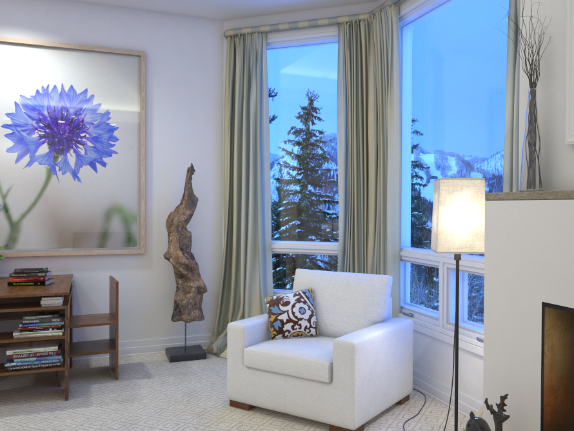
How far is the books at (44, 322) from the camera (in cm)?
319.9
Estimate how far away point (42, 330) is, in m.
3.193
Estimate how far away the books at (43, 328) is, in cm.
319.2
